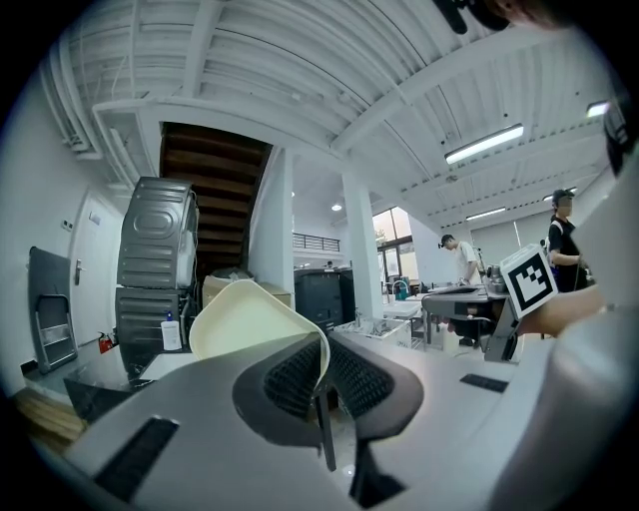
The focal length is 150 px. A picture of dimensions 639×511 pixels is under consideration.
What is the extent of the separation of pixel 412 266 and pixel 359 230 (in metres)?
4.80

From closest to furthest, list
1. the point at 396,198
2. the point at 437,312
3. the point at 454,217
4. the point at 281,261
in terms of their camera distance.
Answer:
the point at 437,312
the point at 281,261
the point at 396,198
the point at 454,217

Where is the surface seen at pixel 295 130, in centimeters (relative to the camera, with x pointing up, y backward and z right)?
(132.5, -128.3, -27.3)

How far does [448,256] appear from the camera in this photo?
165.92 inches

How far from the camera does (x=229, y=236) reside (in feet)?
7.14

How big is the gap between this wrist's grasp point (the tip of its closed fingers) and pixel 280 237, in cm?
131.1

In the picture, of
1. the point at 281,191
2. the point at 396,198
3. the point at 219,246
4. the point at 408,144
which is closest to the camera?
the point at 281,191

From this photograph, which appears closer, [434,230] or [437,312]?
[437,312]

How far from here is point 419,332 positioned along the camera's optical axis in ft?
6.81

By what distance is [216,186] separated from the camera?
158.3 cm

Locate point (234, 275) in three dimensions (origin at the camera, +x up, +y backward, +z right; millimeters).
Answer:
(-132, -973, -614)

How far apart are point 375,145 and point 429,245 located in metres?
4.55

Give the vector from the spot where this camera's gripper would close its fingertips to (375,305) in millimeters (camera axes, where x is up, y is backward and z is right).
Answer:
(-467, -1406, 574)

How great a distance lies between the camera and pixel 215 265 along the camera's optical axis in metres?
2.33

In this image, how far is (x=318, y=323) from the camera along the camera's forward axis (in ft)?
4.70

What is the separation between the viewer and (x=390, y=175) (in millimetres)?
2252

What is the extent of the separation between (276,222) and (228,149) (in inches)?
42.61

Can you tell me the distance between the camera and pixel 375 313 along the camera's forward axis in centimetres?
149.8

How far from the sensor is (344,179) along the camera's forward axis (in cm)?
188.0

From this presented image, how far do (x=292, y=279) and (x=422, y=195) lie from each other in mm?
2996

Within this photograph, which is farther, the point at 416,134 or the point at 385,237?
the point at 385,237

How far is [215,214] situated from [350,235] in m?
1.96

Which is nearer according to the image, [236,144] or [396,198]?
[236,144]

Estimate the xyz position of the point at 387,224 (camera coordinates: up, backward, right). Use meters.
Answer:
(1.257, -5.341, 2.507)

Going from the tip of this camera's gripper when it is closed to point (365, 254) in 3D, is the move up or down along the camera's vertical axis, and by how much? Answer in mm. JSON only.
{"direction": "up", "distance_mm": 89}

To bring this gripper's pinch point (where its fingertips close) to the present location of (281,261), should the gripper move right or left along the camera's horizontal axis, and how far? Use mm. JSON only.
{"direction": "left", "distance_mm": 361}

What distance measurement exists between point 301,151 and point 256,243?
56.90 inches
